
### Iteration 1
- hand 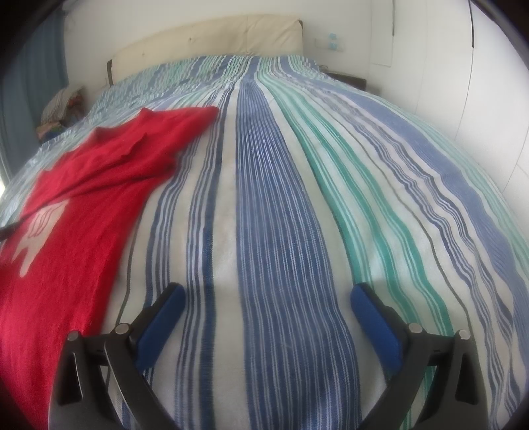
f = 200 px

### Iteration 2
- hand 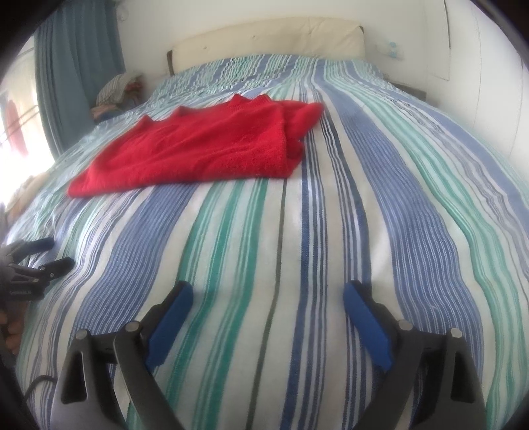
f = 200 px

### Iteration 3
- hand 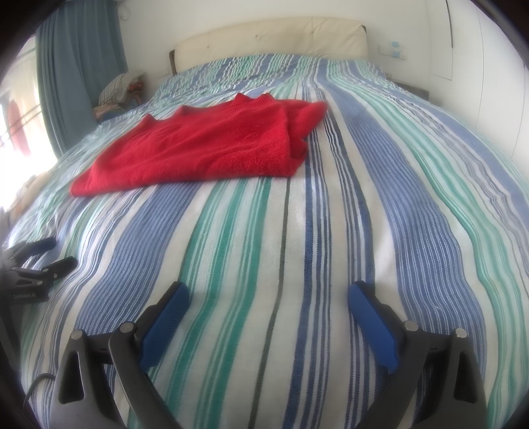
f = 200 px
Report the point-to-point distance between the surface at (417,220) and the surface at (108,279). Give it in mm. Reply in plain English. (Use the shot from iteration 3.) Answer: Around 219 mm.
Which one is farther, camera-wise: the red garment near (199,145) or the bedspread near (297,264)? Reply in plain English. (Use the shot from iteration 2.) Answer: That's the red garment.
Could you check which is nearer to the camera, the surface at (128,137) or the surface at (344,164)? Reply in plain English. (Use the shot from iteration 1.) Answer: The nearer one is the surface at (344,164).
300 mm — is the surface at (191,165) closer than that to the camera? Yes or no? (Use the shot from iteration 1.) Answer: yes
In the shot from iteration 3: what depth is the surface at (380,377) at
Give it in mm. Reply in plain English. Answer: The depth is 59 mm.
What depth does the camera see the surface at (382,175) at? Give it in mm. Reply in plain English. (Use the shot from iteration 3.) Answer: About 151 mm from the camera.
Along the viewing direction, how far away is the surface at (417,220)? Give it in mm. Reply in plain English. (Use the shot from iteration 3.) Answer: About 113 mm from the camera.
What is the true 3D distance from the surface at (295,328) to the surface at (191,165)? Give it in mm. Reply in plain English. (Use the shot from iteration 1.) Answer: Close to 160 mm.
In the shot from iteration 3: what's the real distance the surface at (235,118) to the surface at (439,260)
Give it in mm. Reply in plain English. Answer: Roughly 246 mm.
